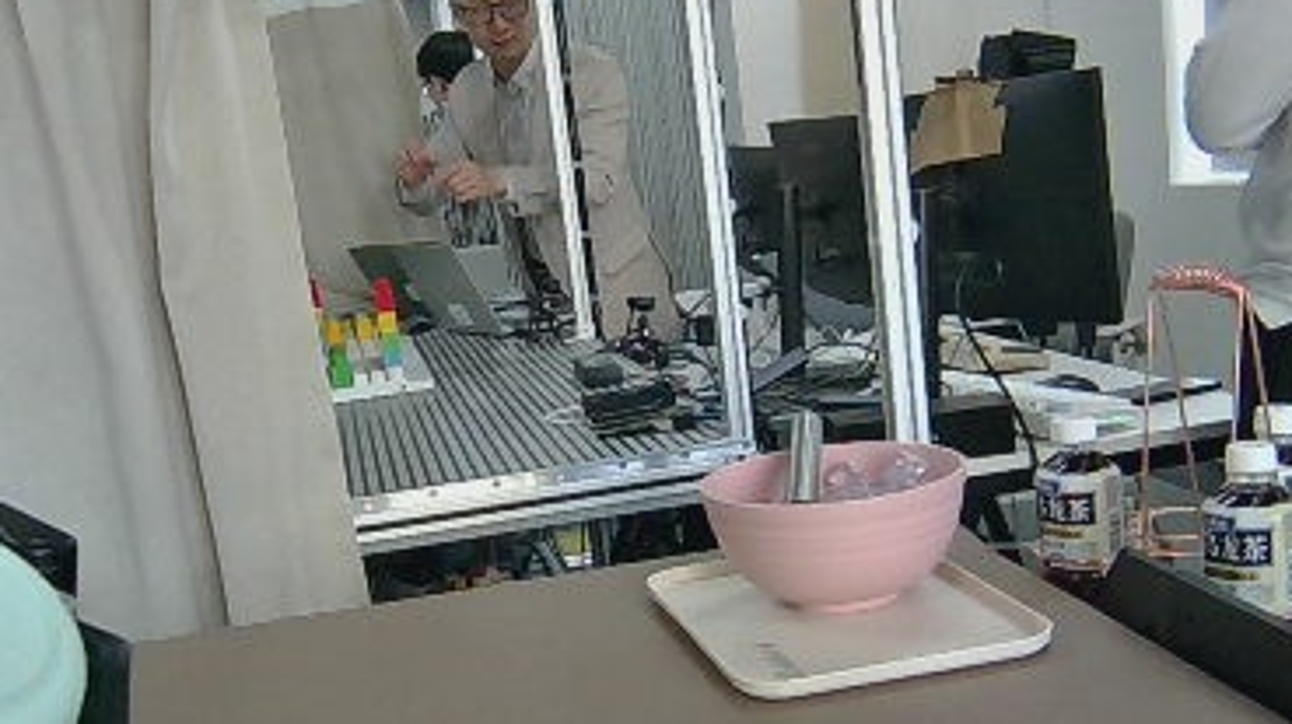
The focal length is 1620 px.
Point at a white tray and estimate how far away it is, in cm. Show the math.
Pixel: (775, 648)
Opposite edges: (688, 631), (1048, 631)
Size in pixels = 1048 − 688 = 360 px
Real size ≈ 25.1 cm
Distance = focal length × real size / size in pixels = 1620 × 25.1 / 360 = 113.0 cm
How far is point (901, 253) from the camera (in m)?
1.366
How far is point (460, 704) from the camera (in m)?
1.120
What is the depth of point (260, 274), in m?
1.921
